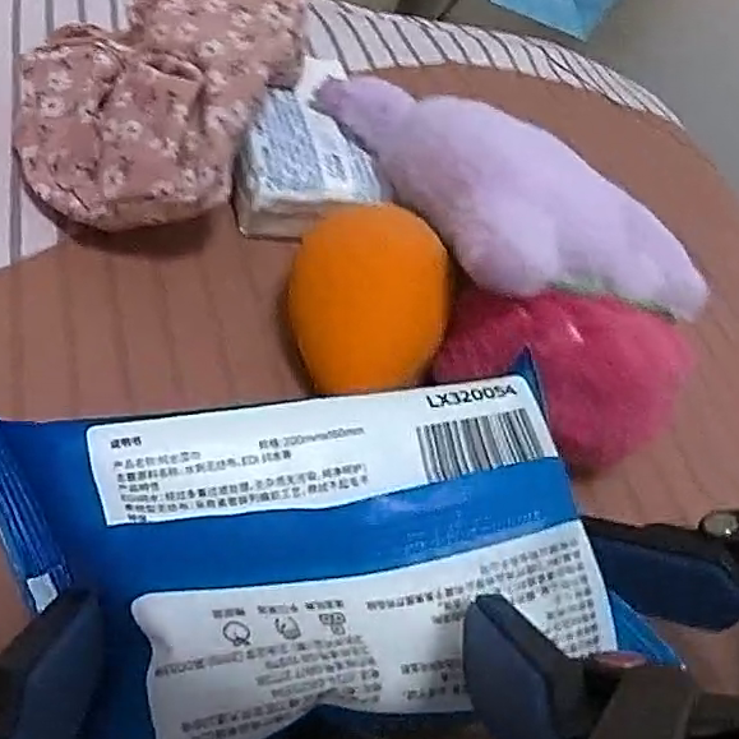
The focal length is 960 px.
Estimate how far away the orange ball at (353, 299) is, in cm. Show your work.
True size: about 3.9 cm
Edges: (285, 304), (451, 293)
Apparent size = sqrt((451 - 285)^2 + (304 - 293)^2) = 166 px
Distance from the camera = focal length * true size / apparent size = 960 * 3.9 / 166 = 22.6 cm
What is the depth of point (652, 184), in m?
0.357
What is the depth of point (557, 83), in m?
0.398
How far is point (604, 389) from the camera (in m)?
0.209
